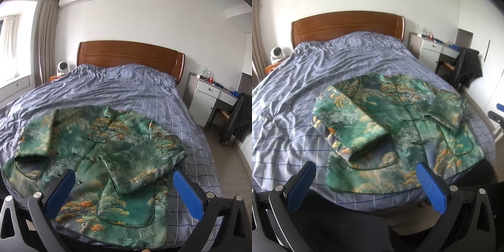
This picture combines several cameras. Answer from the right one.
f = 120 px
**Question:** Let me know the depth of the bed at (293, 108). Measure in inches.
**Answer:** Roughly 16.8 inches from the viewpoint.

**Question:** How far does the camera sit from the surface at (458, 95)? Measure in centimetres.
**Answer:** The surface at (458, 95) sits about 48.0 centimetres away.

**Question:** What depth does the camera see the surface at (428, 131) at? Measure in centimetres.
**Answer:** Roughly 37.6 centimetres from the viewpoint.

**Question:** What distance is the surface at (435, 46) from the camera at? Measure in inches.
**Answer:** Looks like 57.0 inches.

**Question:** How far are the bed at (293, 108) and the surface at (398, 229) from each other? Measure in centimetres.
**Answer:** They're about 89.5 centimetres apart.

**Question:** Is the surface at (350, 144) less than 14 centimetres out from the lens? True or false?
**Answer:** false

